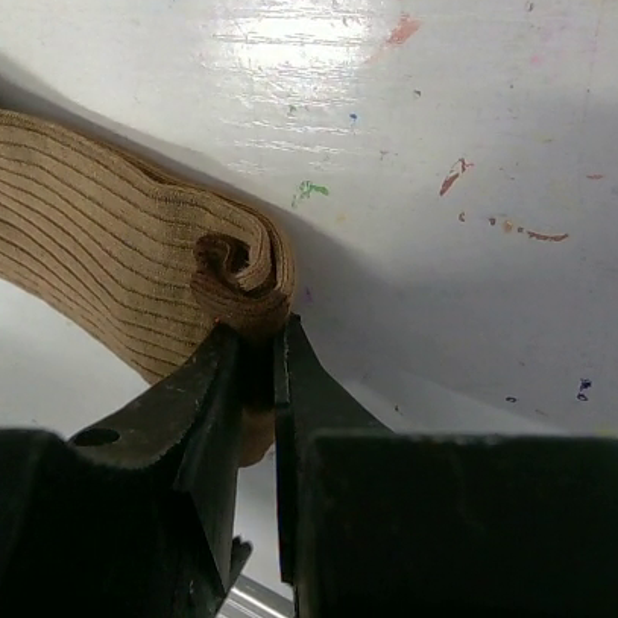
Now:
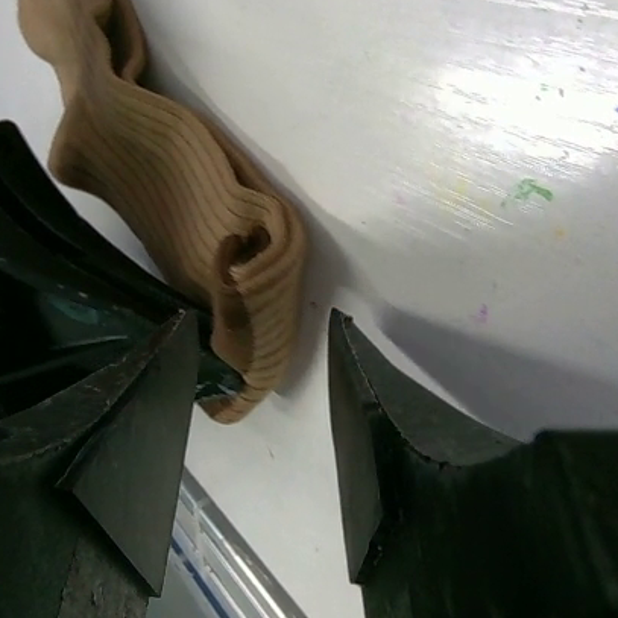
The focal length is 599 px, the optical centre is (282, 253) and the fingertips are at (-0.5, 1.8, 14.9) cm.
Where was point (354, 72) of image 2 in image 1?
[131, 115]
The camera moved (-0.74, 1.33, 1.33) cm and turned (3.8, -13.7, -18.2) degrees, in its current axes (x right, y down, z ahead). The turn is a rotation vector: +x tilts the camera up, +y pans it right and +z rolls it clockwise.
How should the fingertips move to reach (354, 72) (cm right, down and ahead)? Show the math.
In image 1: (131, 115)
Lens distortion: small
With the camera's turn undone = (131, 115) rotated by (-3.8, 13.7, 18.2) degrees = (318, 142)
Parallax in y = 142 - 72 = 70 px
Pixels from centre = 142 - 253 = -111 px
Depth = (focal length · move down - pixels from centre · move ahead) / parallax = (599 · 1.33 - (-111) · 1.33) / 70 = (796.67 - (-147.63)) / 70 = 944.3 / 70 = 13.5 cm
Right of the camera = (x - centre x) · depth / focal length = (354 - 282) · 13.5 / 599 = 1.6 cm
Down from the camera = (y - centre y) · depth / focal length = (72 - 253) · 13.5 / 599 = -4.1 cm
Offset = (right, down, depth) - fingertips = (1.6, -4.1, 13.5) - (-0.5, 1.8, 14.9) = (2.1, -5.9, -1.4) cm
Would the fingertips close on that exact spot? no
